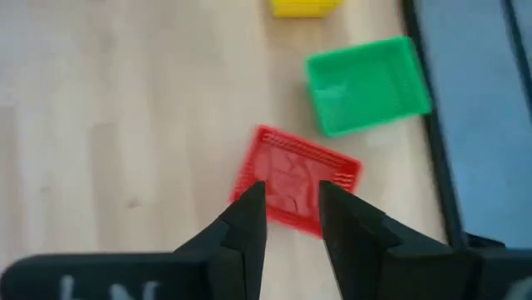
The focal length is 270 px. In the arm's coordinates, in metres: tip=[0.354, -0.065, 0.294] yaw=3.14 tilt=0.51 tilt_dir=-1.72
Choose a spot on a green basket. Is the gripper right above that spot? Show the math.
Green basket: pixel (366, 83)
Where the gripper would land: (256, 190)
Offset right in the picture ≈ 0.172 m
Offset up in the picture ≈ 0.165 m
Picture right, in the arm's axes = (cos(yaw), sin(yaw)) = (cos(3.14), sin(3.14)) = (-1.000, 0.002)
Picture up, in the arm's axes = (-sin(yaw), cos(yaw)) = (-0.002, -1.000)
Move = offset right × picture right + offset up × picture up = 0.172 × (-1.000, 0.002) + 0.165 × (-0.002, -1.000) = (-0.172, -0.165) m
Goal = tip + move = (0.354, -0.065) + (-0.172, -0.165) = (0.182, -0.230) m
Length of the move = √((-0.172)² + (-0.165)²) = 0.238 m
Lined up (within 0.02 m)? 0.238 ≥ 0.02, so no
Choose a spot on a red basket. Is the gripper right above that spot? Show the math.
Red basket: pixel (295, 178)
Where the gripper would land: (256, 190)
Offset right in the picture ≈ 0.058 m
Offset up in the picture ≈ 0.017 m
Picture right, in the arm's axes = (cos(yaw), sin(yaw)) = (cos(3.14), sin(3.14)) = (-1.000, 0.002)
Picture up, in the arm's axes = (-sin(yaw), cos(yaw)) = (-0.002, -1.000)
Move = offset right × picture right + offset up × picture up = 0.058 × (-1.000, 0.002) + 0.017 × (-0.002, -1.000) = (-0.058, -0.017) m
Goal = tip + move = (0.354, -0.065) + (-0.058, -0.017) = (0.296, -0.082) m
Length of the move = √((-0.058)² + (-0.017)²) = 0.060 m
Lined up (within 0.02 m)? 0.060 ≥ 0.02, so no
